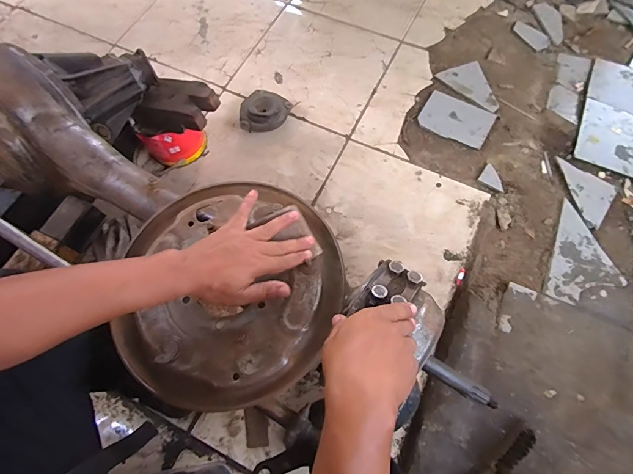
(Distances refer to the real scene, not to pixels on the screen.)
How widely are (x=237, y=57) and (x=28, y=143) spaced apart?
699 millimetres

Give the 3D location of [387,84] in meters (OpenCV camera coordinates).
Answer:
(0.207, -0.443, 1.059)

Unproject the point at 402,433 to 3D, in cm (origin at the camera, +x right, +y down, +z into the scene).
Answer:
(17.1, 39.3, 72.7)

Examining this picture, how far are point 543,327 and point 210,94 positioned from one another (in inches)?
34.28

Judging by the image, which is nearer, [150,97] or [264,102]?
[150,97]

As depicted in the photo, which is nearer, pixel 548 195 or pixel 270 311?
pixel 270 311

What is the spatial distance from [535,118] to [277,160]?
0.725m

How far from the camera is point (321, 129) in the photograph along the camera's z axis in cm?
100.7

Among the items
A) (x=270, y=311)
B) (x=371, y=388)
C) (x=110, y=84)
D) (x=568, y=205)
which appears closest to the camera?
(x=371, y=388)

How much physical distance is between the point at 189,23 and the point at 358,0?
1.783 feet

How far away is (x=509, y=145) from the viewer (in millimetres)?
983

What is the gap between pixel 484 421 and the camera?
720 mm

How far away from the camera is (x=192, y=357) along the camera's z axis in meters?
0.443

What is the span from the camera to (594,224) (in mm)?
878

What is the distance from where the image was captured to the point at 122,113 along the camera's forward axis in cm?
74.4

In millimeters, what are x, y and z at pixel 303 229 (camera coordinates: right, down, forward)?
(-18, -10, 499)

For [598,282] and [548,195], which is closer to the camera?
[598,282]

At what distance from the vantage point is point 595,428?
0.718 metres

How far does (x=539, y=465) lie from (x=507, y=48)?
43.02 inches

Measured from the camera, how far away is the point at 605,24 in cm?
113.3

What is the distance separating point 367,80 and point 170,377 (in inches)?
37.15

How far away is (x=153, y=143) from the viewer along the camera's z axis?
2.811 ft

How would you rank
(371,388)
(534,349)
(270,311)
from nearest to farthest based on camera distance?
(371,388)
(270,311)
(534,349)
